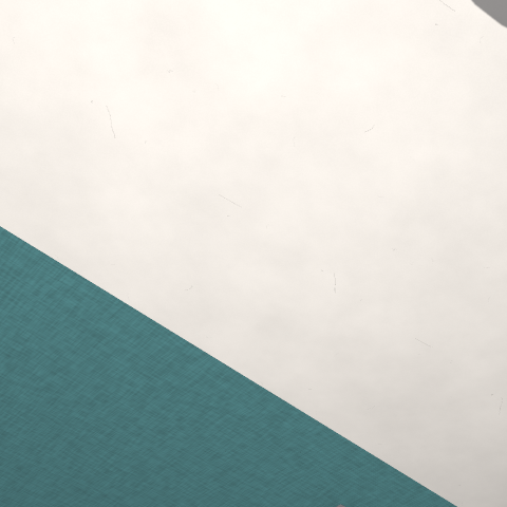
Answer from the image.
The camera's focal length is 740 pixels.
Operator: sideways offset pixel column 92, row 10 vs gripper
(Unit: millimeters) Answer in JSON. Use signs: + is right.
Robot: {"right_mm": -133}
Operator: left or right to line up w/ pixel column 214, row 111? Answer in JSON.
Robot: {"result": "left"}
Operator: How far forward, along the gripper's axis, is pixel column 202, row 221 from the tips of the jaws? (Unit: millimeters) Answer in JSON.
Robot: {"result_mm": 305}
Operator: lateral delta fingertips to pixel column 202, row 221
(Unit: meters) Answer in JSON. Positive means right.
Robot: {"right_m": -0.091}
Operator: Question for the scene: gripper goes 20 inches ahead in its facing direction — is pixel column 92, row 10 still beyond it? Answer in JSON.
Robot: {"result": false}
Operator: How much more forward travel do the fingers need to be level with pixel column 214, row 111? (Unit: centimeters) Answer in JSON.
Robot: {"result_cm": 30.7}
